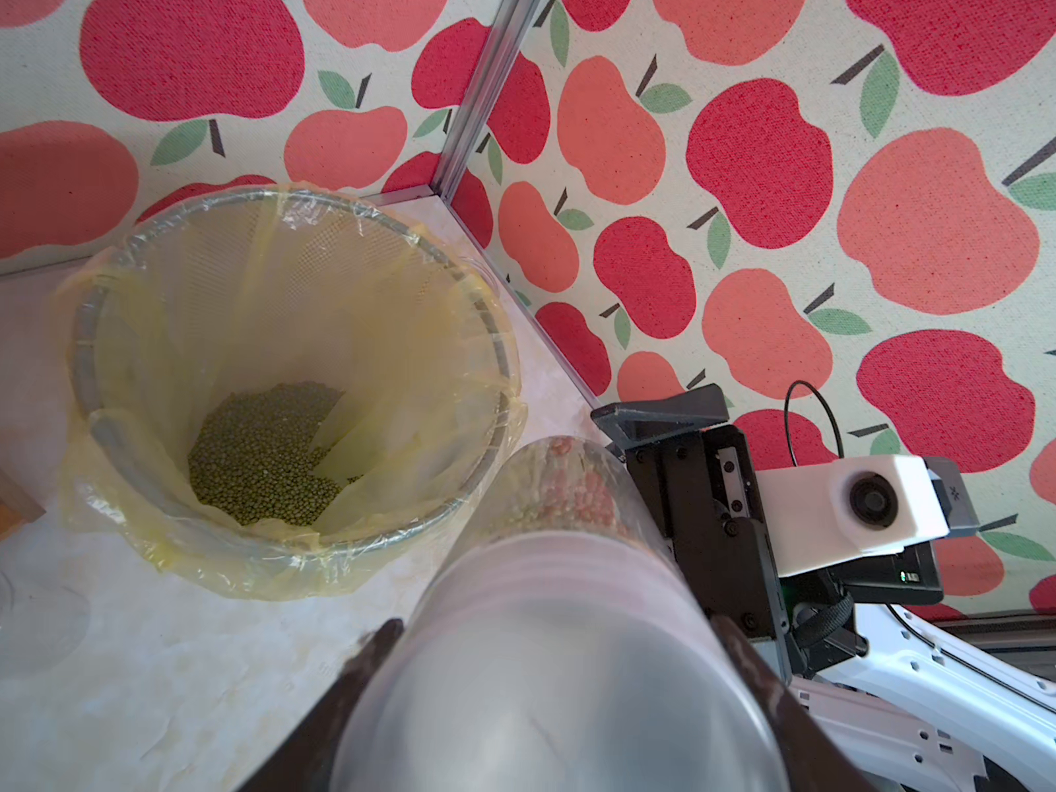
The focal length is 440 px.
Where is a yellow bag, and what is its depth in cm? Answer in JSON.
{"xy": [262, 287], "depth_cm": 33.2}
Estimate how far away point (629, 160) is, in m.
0.62
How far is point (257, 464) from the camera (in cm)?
42.8
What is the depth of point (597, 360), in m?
0.80
